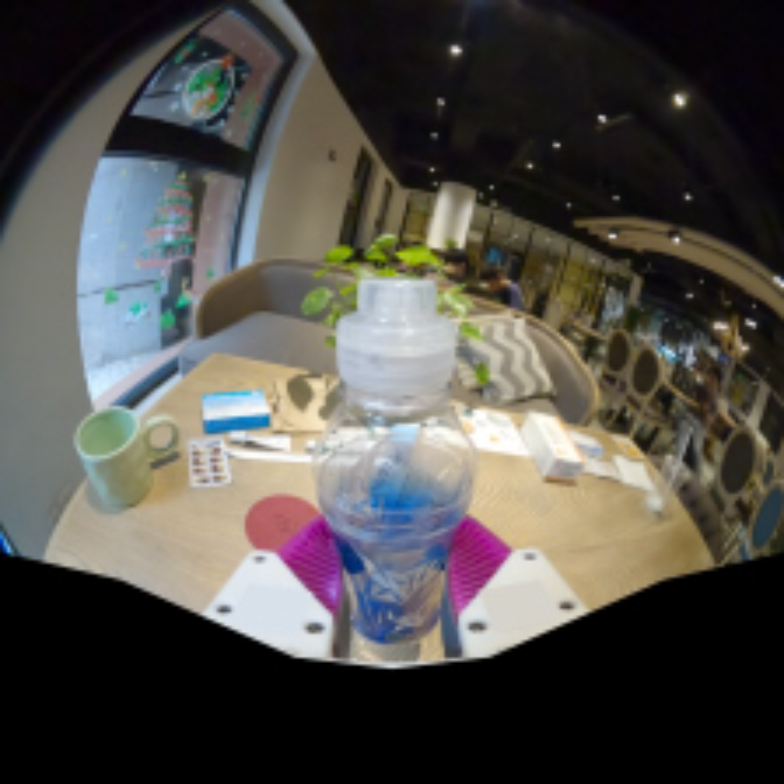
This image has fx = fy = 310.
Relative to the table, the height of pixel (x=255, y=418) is 0.8 inches.
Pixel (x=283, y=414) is 0.7 inches above the table.
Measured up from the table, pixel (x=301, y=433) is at 0.0 inches.
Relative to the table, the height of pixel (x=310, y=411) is 0.6 inches.
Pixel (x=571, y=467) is 1.4 inches above the table.
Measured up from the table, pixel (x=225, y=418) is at 0.9 inches.
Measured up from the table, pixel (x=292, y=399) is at 1.2 inches.
